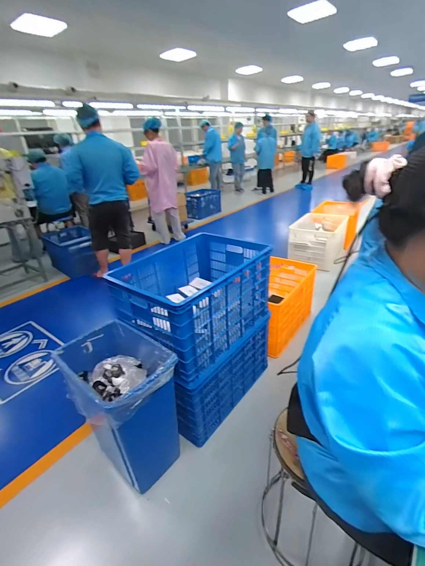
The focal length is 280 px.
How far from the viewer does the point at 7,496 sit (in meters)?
1.185

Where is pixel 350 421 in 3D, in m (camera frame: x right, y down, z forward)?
(0.205, 0.206, 0.422)

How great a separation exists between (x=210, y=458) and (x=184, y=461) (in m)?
0.124

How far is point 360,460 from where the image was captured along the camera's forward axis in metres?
0.432

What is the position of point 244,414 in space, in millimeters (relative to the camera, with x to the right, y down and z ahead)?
(161, 668, 1444)

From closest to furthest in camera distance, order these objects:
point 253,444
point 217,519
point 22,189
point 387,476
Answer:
1. point 387,476
2. point 217,519
3. point 253,444
4. point 22,189

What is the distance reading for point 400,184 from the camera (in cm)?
42.3

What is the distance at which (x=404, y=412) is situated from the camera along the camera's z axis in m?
0.391

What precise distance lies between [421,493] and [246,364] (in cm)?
111.5

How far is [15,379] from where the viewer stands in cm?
177.9

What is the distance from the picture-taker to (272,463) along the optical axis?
44.71 inches

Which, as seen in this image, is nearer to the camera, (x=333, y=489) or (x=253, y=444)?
(x=333, y=489)

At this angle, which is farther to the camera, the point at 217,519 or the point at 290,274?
the point at 290,274

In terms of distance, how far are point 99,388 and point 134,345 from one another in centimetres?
29.1

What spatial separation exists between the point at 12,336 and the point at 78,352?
128.6 centimetres

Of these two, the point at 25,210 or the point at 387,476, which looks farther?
the point at 25,210

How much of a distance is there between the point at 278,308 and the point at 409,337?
3.979ft

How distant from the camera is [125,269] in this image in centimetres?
127.5

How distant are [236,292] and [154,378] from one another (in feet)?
1.668

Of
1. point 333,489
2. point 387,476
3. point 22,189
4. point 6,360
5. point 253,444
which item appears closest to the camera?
point 387,476

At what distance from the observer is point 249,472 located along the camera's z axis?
1.323m

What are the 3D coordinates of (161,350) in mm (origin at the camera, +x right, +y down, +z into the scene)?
(-187, 248, 1042)

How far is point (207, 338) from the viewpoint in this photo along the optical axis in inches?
45.65
